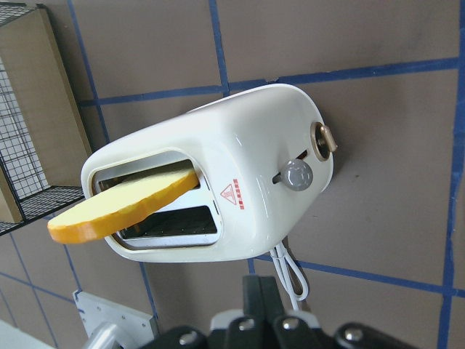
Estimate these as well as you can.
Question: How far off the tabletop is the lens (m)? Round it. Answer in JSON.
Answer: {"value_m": 0.36}

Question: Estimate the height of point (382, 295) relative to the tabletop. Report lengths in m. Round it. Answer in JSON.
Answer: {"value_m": 0.00}

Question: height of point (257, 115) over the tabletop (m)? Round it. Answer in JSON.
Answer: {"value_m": 0.12}

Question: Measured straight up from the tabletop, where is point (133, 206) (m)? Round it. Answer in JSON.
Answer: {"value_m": 0.21}

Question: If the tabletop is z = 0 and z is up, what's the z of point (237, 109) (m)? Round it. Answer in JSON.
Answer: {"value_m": 0.13}

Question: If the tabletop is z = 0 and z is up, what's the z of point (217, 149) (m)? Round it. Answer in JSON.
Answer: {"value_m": 0.16}

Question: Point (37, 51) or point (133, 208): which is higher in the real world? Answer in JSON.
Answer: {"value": "point (133, 208)"}

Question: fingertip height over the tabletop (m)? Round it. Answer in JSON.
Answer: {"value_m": 0.25}

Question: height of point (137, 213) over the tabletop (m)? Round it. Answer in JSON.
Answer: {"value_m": 0.21}

